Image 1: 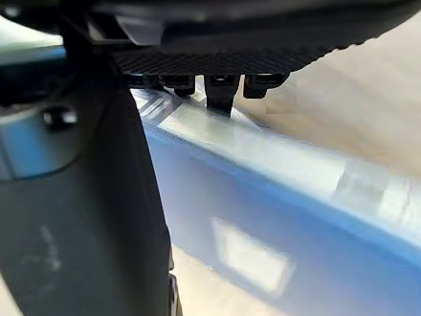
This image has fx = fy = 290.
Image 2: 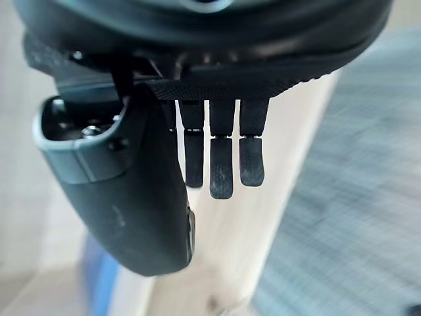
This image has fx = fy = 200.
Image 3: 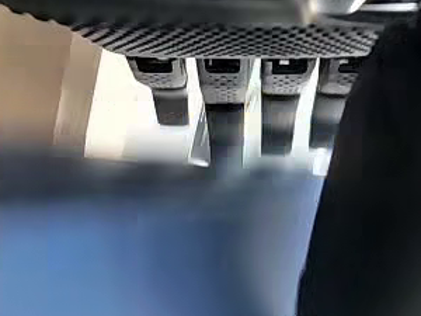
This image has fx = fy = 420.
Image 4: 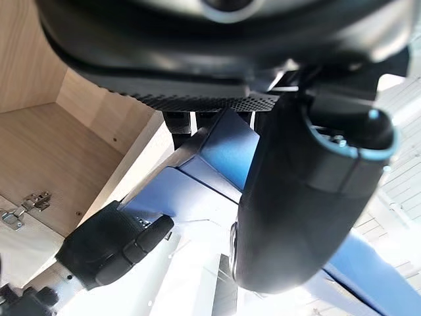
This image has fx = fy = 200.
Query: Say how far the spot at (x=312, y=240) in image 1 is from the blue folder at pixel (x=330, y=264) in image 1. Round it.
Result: 2 cm
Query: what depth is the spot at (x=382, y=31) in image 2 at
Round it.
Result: 47 cm
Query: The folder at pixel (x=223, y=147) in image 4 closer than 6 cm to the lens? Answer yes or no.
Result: no
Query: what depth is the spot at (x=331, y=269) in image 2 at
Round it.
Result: 55 cm
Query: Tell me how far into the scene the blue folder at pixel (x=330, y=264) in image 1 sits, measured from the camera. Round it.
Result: 12 cm
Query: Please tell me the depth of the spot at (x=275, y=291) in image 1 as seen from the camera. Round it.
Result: 19 cm
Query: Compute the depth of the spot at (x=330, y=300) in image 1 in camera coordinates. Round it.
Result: 15 cm
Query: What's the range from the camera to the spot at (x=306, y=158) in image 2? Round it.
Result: 63 cm
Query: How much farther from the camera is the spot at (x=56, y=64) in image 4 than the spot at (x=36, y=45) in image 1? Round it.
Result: 45 cm
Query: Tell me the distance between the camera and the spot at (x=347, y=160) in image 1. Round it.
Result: 11 cm
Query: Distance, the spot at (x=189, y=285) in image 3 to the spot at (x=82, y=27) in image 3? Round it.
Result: 5 cm
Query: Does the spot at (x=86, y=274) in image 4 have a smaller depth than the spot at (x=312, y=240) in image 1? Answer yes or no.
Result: no
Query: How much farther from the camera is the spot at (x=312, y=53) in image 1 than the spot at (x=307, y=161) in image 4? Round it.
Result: 2 cm
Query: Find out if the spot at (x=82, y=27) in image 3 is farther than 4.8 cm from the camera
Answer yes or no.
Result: yes
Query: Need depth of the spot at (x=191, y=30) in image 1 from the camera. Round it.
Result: 5 cm
